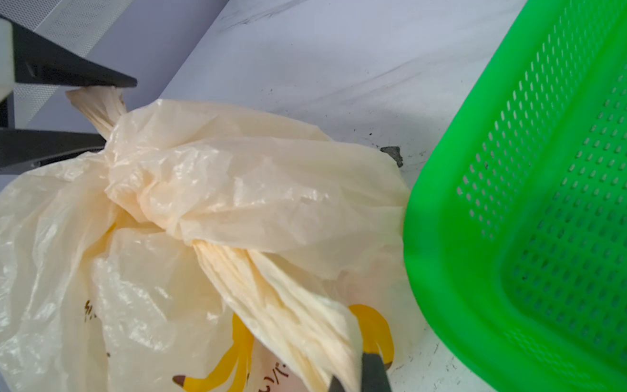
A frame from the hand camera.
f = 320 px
less depth (the spot at <226, 188> vs the spot at <592, 373>): The spot at <226, 188>
estimated depth of the spot at <271, 345>: 10.4 cm
point-to-point distance the spot at <271, 345>–the spot at <457, 195>: 12.1 cm
deeper object, the spot at <457, 195> vs the spot at <341, 118>: The spot at <341, 118>
the spot at <301, 54>–the spot at <226, 188> distance: 38.6 cm
